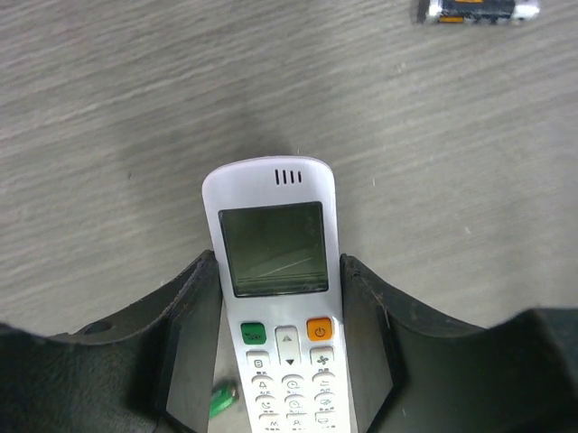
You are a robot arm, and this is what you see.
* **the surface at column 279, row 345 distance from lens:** 14.2 cm
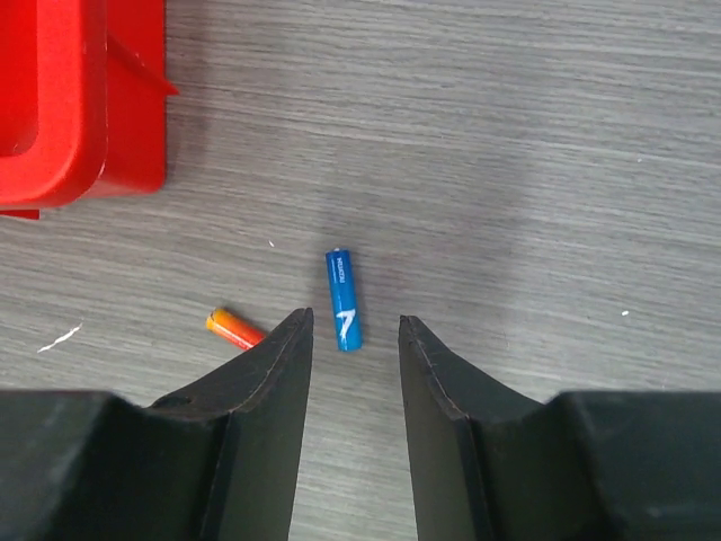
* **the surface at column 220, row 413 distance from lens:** 6.5 cm
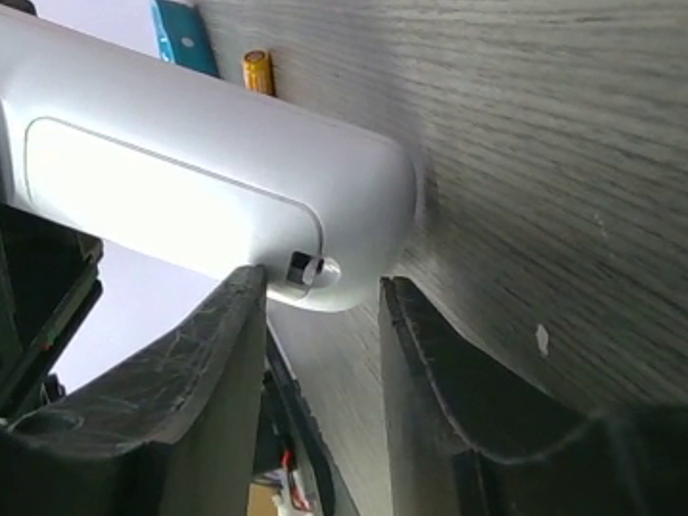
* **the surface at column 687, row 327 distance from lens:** 8.1 cm
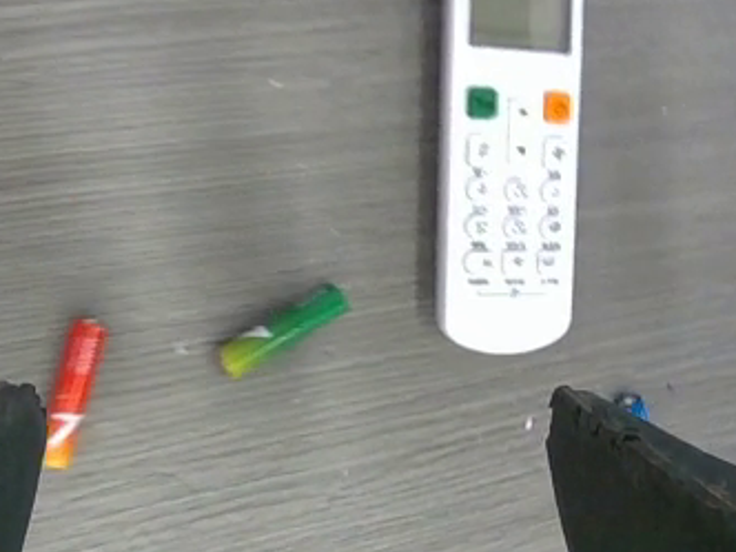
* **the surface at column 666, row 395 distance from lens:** 33.3 cm
